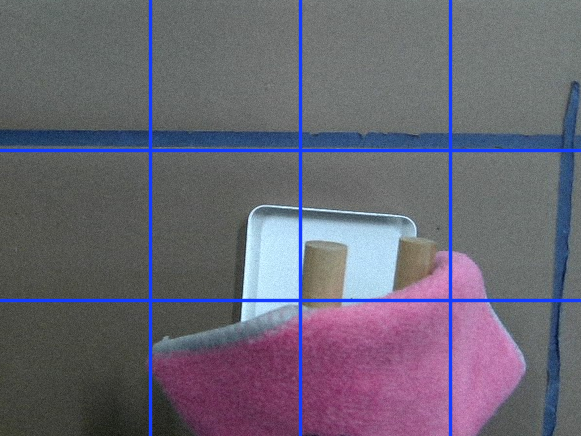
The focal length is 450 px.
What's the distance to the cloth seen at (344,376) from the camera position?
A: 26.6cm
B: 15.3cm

B

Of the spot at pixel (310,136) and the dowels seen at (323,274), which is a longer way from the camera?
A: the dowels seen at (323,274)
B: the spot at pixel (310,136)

B

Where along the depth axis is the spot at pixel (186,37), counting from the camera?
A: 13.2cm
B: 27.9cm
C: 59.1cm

B

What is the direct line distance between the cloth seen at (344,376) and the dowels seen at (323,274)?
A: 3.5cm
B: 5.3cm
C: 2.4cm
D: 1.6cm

A

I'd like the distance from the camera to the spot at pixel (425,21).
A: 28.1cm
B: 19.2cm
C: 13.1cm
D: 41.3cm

A

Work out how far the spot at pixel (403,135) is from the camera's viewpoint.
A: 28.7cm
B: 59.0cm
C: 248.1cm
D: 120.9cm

A

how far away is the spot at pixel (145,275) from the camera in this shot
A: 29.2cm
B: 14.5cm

A

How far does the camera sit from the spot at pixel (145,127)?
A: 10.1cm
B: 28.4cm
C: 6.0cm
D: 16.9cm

B

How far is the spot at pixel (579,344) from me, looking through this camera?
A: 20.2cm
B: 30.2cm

B

